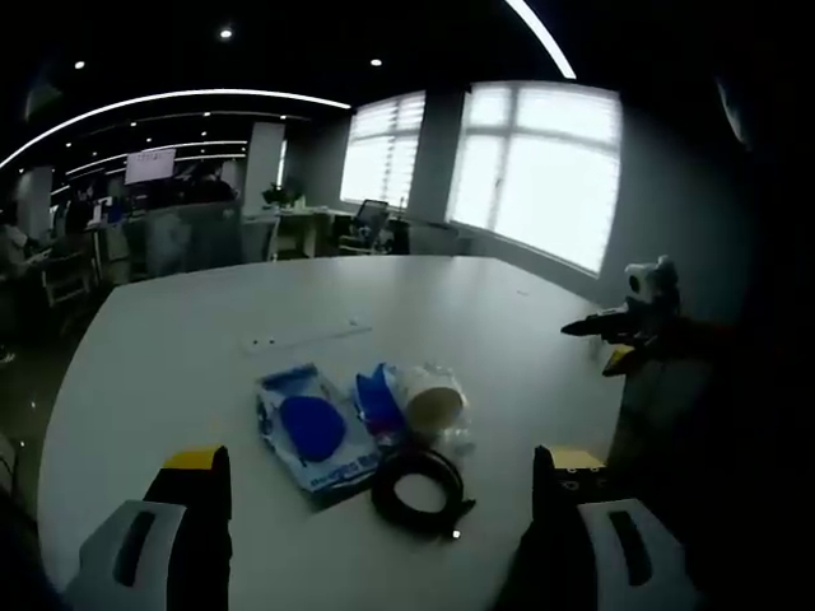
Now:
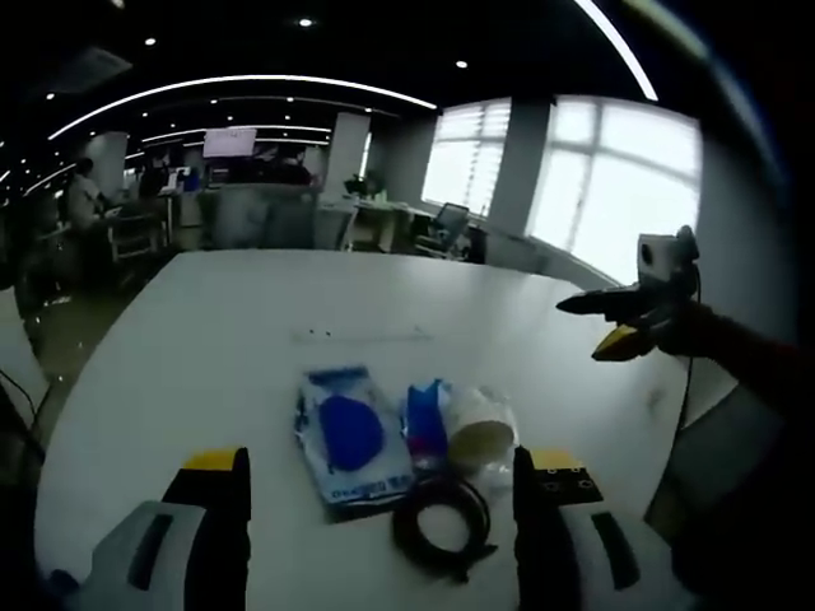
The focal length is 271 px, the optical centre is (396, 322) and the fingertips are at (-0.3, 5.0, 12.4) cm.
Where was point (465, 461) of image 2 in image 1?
[422, 429]
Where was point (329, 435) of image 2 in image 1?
[294, 433]
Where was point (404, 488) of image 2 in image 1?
[374, 465]
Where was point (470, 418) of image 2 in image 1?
[417, 390]
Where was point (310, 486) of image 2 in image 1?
[288, 482]
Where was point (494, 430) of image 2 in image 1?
[443, 398]
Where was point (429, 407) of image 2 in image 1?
[379, 390]
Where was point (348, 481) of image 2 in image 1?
[322, 469]
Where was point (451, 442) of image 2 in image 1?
[405, 415]
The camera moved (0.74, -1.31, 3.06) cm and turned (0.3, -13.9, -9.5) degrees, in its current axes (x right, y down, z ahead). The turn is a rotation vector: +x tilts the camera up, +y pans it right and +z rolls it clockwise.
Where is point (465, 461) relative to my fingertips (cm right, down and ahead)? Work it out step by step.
Same point in image 1: (422, 429)
Lens distortion: too large to triangulate
Depth ≈ 27.3 cm
Right of the camera ≈ 7.9 cm
Down from the camera ≈ 15.9 cm
Offset = (right, down, depth) - fingertips = (7.9, 15.9, 27.3) - (-0.3, 5.0, 12.4) = (8.2, 10.9, 14.9) cm
Would closing now pinch that exact spot? no
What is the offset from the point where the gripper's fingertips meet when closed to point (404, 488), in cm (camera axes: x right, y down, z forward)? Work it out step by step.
Same point in image 1: (374, 465)
Lens distortion: too large to triangulate
Depth ≈ 25.5 cm
Right of the camera ≈ 0.9 cm
Down from the camera ≈ 18.1 cm
Offset = (right, down, depth) - fingertips = (0.9, 18.1, 25.5) - (-0.3, 5.0, 12.4) = (1.2, 13.1, 13.1) cm
Would closing now pinch that exact spot? no
